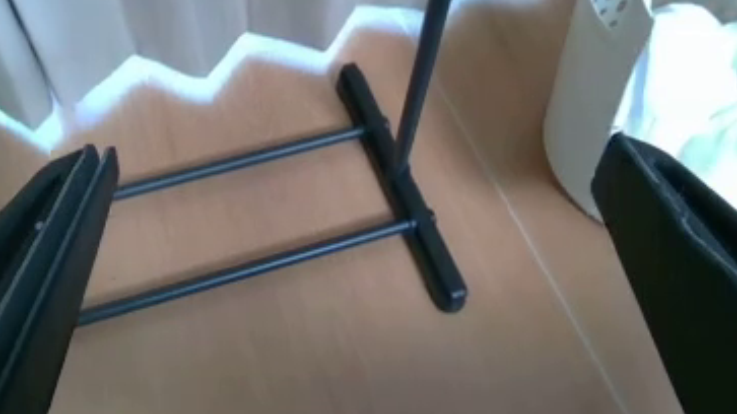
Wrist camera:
Question: What's the camera depth reading for point <553, 402> (centimetres)? No need to be exact. Format: JSON
Answer: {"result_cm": 83}

Question: what depth is point <429, 303> at
Measure in centimetres. No need to be exact. Format: JSON
Answer: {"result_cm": 88}

Question: Let me check the distance from point <461, 232> to point <429, 303>. Measure in centimetres. No need to be exact. Format: JSON
Answer: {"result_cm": 12}

Question: In this picture, how far from the camera is point <561, 268> (centimetres)? No need to be exact. Format: JSON
Answer: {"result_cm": 92}

